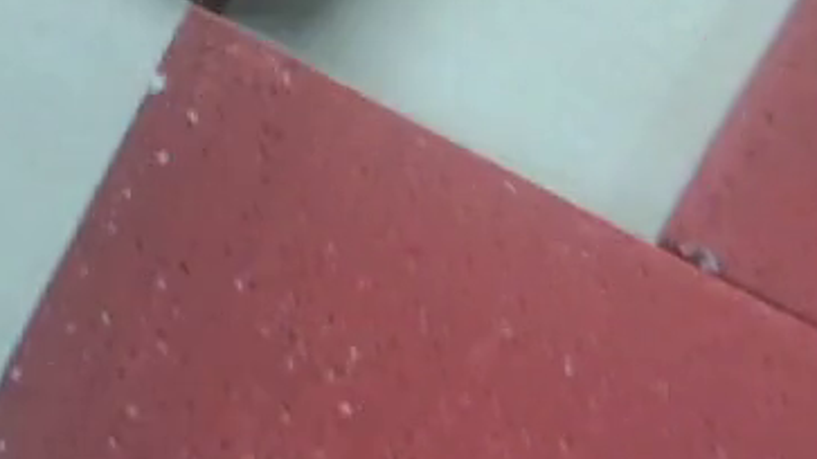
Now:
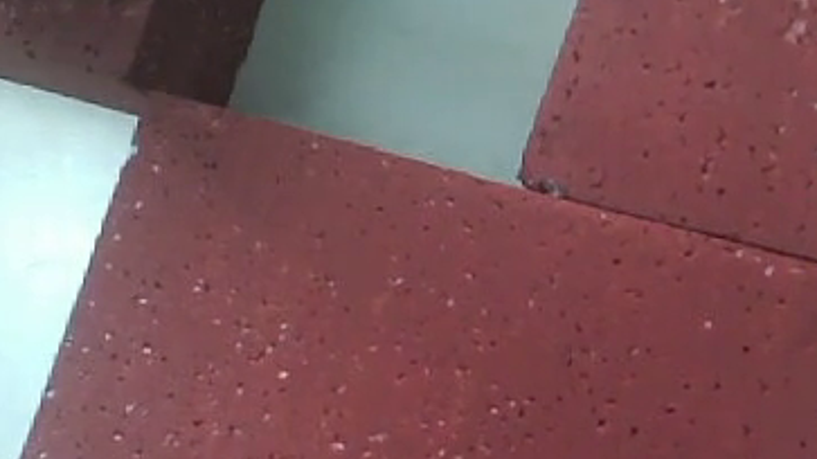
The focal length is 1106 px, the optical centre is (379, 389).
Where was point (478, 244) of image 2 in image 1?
[610, 304]
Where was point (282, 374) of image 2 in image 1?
[344, 407]
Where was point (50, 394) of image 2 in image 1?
[15, 374]
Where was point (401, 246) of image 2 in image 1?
[515, 286]
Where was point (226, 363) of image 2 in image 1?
[271, 379]
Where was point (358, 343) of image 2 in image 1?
[447, 389]
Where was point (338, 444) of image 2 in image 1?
out of view
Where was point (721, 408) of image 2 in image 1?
out of view
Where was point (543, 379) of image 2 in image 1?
out of view
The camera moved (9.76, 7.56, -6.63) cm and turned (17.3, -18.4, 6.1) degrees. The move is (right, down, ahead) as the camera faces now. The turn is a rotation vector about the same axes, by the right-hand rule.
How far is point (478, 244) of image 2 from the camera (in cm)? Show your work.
Same point in image 1: (610, 304)
Lens distortion: small
Without the rotation = (610, 304) rotated by (-17.3, 18.4, -6.1) degrees = (1041, 607)
Parallax in x = 1041 - 478 = 563 px
Pixels from centre = 1041 - 379 = 662 px
Depth = (focal length * move right - pixels from centre * move ahead) / parallax = (1106 * 9.76 - 662 * (-6.63)) / 563 = (10794.56 - (-4389.06)) / 563 = 15183.62 / 563 = 27.0 cm
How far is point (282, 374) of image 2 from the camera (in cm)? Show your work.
Same point in image 1: (344, 407)
Lens distortion: small
Without the rotation = (344, 407) rotated by (-17.3, 18.4, -6.1) degrees = (741, 748)
Parallax in x = 741 - 282 = 459 px
Pixels from centre = 741 - 379 = 362 px
Depth = (focal length * move right - pixels from centre * move ahead) / parallax = (1106 * 9.76 - 362 * (-6.63)) / 459 = (10794.56 - (-2400.06)) / 459 = 13194.62 / 459 = 28.7 cm
